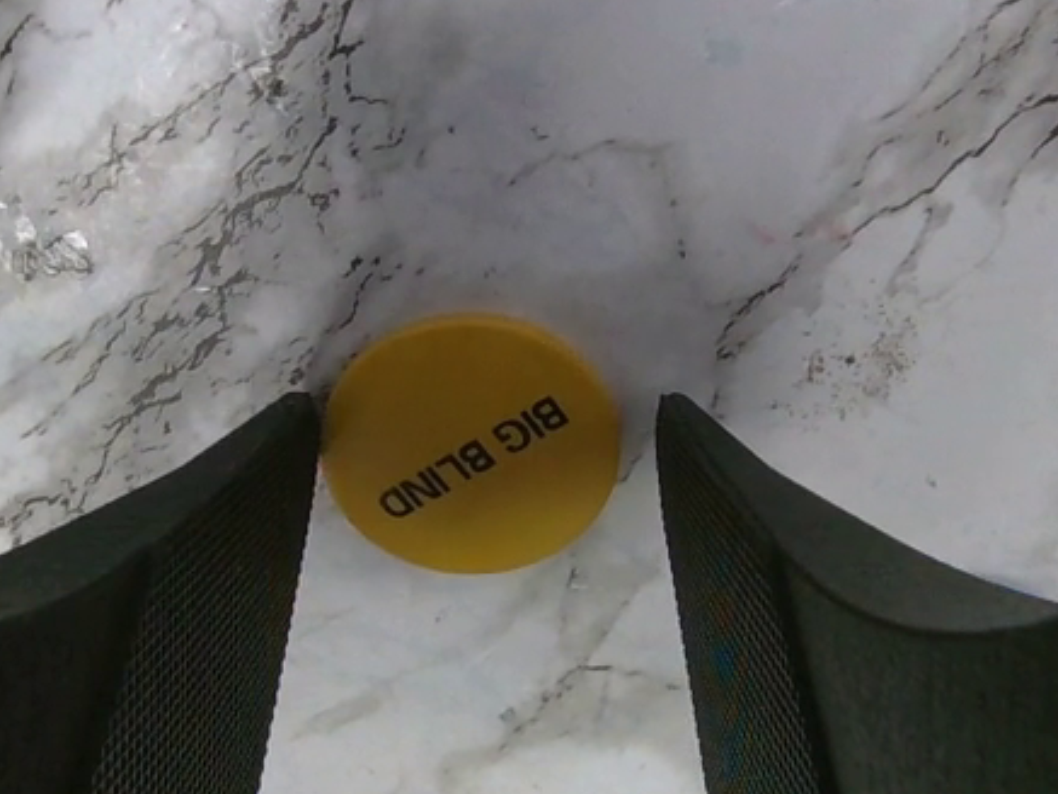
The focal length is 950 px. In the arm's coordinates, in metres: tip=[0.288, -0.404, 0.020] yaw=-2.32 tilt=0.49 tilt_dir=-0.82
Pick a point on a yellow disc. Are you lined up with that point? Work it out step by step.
Yellow disc: pixel (468, 451)
Where the gripper would land: (485, 414)
Offset right in the image ≈ -0.002 m
Offset up in the image ≈ -0.006 m
Image right, in the arm's axes = (cos(yaw), sin(yaw)) = (cos(-2.32), sin(-2.32)) = (-0.681, -0.732)
Image up, in the arm's axes = (-sin(yaw), cos(yaw)) = (0.732, -0.681)
Move = offset right · image right + offset up · image up = -0.002 · (-0.681, -0.732) + (-0.006) · (0.732, -0.681) = (-0.003, 0.006) m
Target = tip + move = (0.288, -0.404) + (-0.003, 0.006) = (0.285, -0.398) m
Distance to move = √((-0.003)² + 0.006²) = 0.007 m
Lined up (within 0.02 m)? 0.007 < 0.02, so yes
